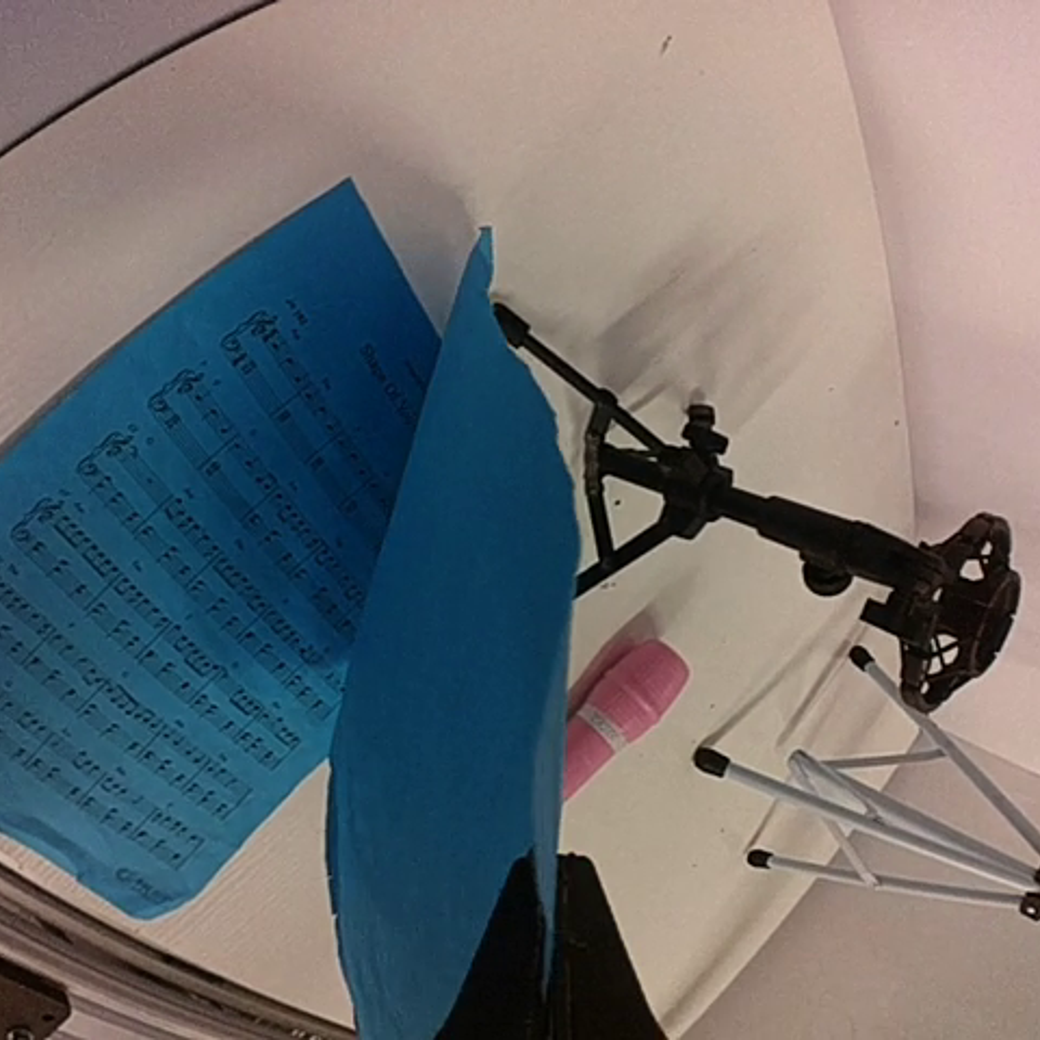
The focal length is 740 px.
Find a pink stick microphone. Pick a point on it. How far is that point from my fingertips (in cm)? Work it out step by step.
Where the fingertips would meet: pixel (553, 888), depth ≈ 9.3 cm
Pink stick microphone: pixel (646, 681), depth ≈ 43.5 cm
Ahead = object depth - fingertip depth = 43.5 - 9.3 = 34.2 cm
Right of the fingertips ≈ 5.5 cm
Down from the fingertips ≈ 5.2 cm
Total distance = sqrt(ahead^2 + right^2 + down^2) = sqrt(34.2^2 + 5.5^2 + 5.2^2) = 35.0 cm
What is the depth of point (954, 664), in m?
0.300
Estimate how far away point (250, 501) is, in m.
0.284
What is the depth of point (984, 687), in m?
0.879
